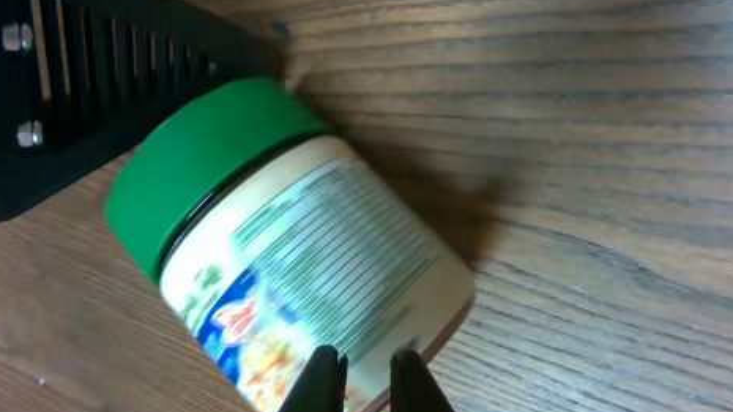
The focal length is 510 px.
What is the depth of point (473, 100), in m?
0.15
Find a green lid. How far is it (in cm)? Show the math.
Position in the image: (248, 117)
Opposite edges: (118, 238), (285, 92)
Apparent size = √((285 - 118)² + (238 - 92)²) = 222 px
Real size ≈ 5.8 cm
Depth = focal length · real size / apparent size = 510 · 5.8 / 222 = 13.3 cm
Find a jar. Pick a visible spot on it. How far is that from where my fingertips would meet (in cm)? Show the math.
Where the fingertips would meet: pixel (380, 375), depth ≈ 9.5 cm
Jar: pixel (293, 262), depth ≈ 11.5 cm
Forward = object depth - fingertip depth = 11.5 - 9.5 = 2.0 cm
Right of the fingertips ≈ -2.0 cm
Down from the fingertips ≈ -1.8 cm
Straight-line distance = √(forward² + right² + down²) = √(2.0² + (-2.0)² + (-1.8)²) = 3.4 cm
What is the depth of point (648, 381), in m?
0.14
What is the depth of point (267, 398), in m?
0.12
